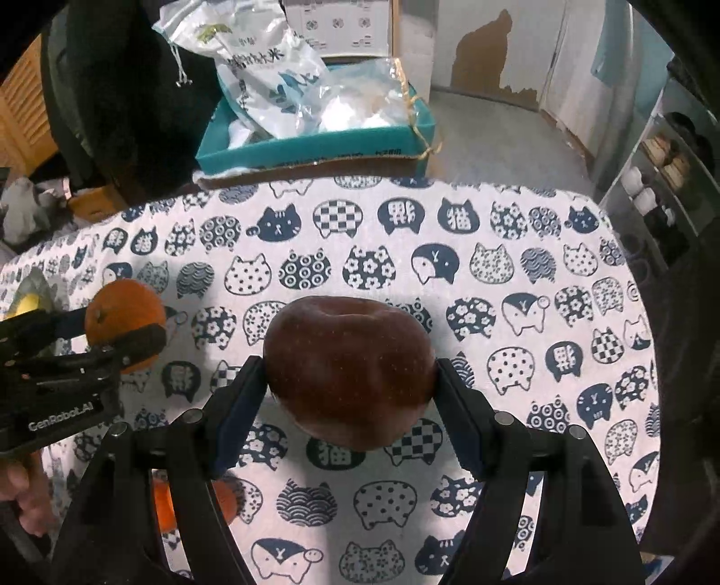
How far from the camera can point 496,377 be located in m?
0.175

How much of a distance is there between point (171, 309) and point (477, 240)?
27.0 cm

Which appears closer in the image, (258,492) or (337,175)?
(258,492)

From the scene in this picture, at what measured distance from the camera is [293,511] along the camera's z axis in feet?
0.457

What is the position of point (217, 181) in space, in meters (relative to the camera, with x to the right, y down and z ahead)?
(-0.200, -0.168, 0.368)

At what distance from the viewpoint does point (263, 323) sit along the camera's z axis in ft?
0.668

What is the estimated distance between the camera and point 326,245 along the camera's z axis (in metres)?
0.223

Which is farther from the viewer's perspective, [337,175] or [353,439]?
[337,175]

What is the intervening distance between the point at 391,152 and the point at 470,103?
1.200 meters

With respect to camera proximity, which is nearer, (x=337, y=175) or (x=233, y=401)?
(x=233, y=401)

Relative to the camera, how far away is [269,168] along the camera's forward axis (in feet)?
1.177

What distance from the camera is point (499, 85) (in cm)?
103.4

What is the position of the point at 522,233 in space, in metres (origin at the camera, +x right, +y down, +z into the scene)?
(0.160, -0.053, 0.215)

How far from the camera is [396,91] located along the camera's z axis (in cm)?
30.5

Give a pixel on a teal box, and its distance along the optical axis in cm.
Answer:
(315, 144), 33.8 cm

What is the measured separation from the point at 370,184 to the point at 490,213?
111mm

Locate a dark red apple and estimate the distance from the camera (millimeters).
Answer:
(349, 369), 86 millimeters

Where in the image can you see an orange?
[164, 500]

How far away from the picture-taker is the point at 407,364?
90 mm

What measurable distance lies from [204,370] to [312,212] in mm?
156
